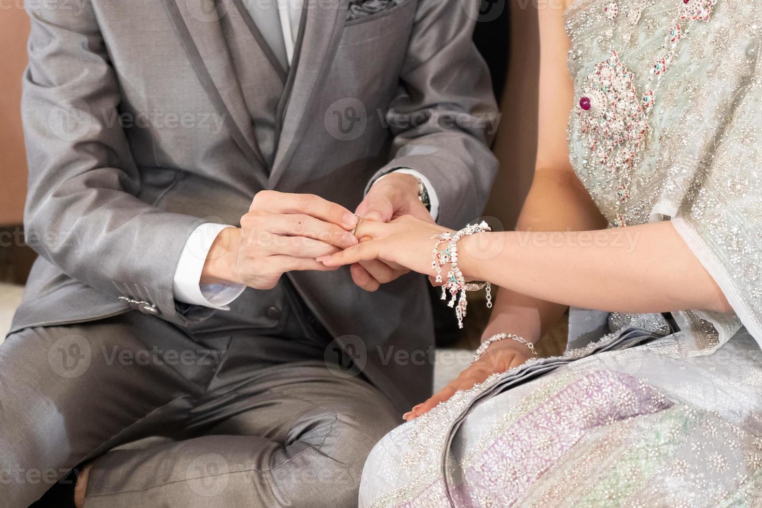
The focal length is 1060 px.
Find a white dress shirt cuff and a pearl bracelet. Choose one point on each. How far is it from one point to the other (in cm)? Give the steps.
White dress shirt cuff: at (195, 268), depth: about 99.2 cm
Pearl bracelet: at (455, 271), depth: about 90.6 cm
Gap across the image: about 23.7 cm
Depth gap = 99.2 - 90.6 = 8.6 cm
Total distance = sqrt(gap across the image^2 + depth gap^2) = sqrt(23.7^2 + 8.6^2) = 25.2 cm
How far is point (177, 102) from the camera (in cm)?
107.4
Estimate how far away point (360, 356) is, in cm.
115.1
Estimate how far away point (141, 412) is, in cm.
108.4
